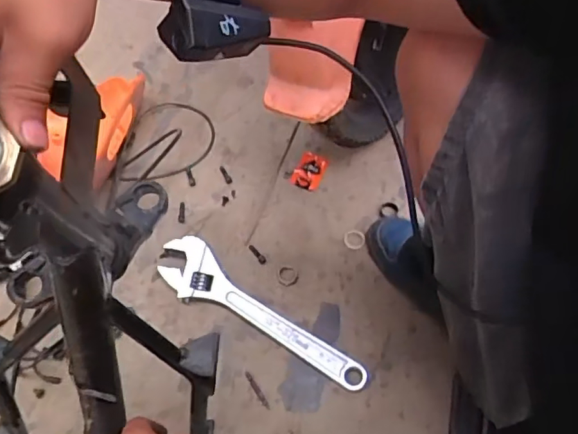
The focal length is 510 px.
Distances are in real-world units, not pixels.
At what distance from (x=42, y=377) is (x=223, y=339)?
0.845 feet

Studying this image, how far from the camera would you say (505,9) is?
32.1 centimetres

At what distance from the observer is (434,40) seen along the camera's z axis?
0.366m

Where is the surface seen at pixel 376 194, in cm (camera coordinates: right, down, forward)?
(15.0, -3.9, 87.7)

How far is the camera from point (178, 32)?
301mm

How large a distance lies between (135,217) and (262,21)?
10.39 inches

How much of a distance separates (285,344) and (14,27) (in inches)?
23.31

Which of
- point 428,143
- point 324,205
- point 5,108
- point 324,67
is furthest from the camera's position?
point 324,205

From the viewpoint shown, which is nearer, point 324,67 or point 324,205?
point 324,67

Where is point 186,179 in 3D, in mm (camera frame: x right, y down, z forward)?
(-178, -65, 893)

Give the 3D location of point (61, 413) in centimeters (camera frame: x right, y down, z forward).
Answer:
(-31.3, 27.2, 70.8)

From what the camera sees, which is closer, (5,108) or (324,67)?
(5,108)

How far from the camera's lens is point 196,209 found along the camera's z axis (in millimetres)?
867

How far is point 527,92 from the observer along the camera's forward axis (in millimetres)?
355

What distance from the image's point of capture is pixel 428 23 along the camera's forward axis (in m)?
0.362

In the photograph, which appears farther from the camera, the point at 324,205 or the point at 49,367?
the point at 324,205

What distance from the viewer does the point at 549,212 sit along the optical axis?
376 mm

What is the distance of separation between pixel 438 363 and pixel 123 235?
18.37 inches

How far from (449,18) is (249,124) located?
628mm

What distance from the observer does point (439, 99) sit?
38.8 centimetres

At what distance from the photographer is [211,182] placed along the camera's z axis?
0.895 metres

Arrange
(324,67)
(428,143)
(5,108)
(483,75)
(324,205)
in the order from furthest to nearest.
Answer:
(324,205) → (324,67) → (428,143) → (483,75) → (5,108)

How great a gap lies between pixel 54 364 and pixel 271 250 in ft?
1.167
